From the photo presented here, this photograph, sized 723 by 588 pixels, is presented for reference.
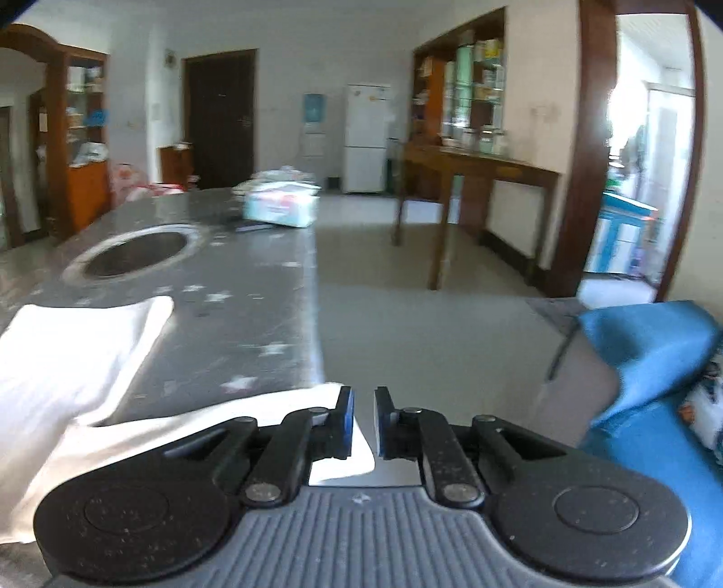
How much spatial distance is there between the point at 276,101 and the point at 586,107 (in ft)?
12.21

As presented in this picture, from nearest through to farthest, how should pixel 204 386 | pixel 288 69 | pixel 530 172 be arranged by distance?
pixel 204 386 → pixel 530 172 → pixel 288 69

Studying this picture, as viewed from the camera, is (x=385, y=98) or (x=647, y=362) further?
(x=385, y=98)

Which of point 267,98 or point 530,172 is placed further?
point 267,98

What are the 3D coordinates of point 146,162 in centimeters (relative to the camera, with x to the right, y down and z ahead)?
(-243.3, -170.0, 294.6)

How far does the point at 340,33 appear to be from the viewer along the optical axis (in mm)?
3249

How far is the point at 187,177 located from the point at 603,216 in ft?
14.56

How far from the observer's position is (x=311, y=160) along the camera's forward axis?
13.354ft

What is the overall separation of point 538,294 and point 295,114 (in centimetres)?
367.5

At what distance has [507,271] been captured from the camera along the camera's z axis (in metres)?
2.22

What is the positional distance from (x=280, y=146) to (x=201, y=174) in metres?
1.18

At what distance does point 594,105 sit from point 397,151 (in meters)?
3.05

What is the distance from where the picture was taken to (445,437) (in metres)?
0.08

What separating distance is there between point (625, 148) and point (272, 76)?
411.6 centimetres

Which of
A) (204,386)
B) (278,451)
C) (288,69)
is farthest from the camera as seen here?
(288,69)

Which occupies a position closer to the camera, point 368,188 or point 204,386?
point 204,386

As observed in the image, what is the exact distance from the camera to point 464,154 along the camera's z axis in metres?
1.54

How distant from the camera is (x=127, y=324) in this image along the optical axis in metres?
0.32

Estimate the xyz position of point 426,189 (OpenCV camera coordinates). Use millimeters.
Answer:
(793, -1495, 3855)

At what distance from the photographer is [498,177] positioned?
1603 millimetres

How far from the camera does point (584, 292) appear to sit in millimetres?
1997

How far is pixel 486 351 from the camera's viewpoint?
4.724 feet

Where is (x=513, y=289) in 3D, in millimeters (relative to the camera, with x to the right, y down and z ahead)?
(967, -147, 1976)
